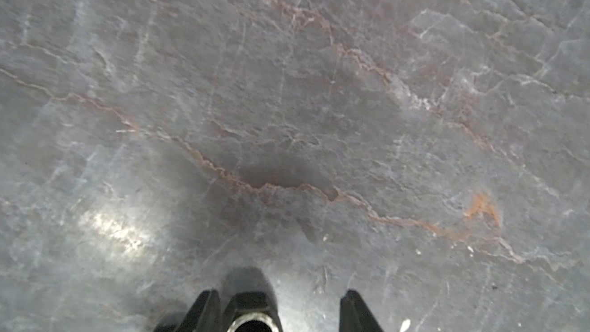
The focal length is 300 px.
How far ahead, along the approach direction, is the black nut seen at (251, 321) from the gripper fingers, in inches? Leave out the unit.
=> 0.4
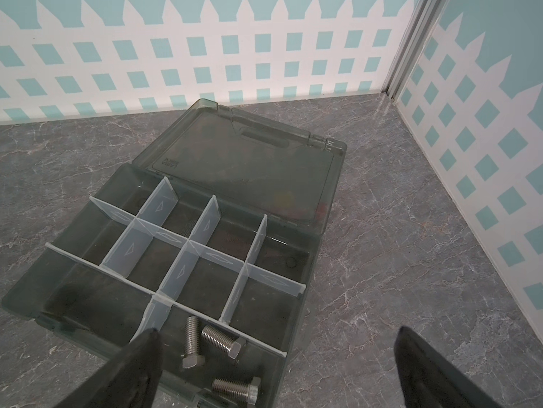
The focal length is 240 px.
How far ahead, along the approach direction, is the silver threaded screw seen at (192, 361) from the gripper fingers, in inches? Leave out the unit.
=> 3.8
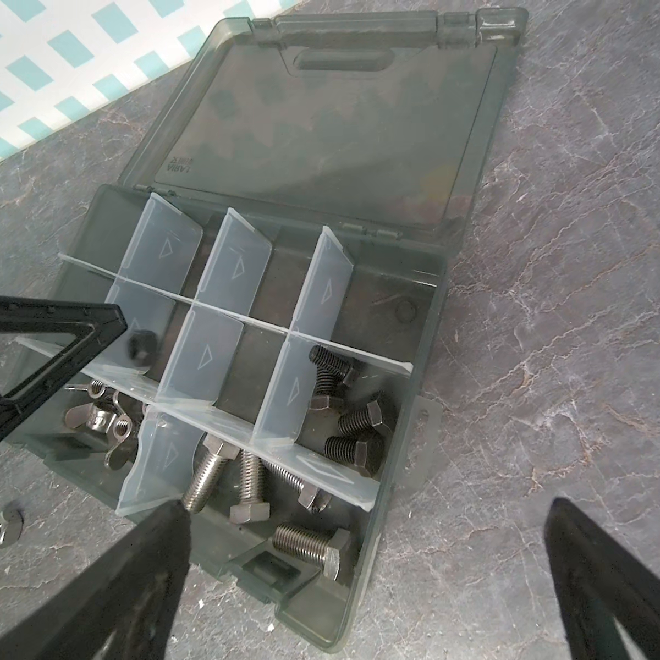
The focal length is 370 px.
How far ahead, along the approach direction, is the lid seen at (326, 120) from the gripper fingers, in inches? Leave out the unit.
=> 11.5
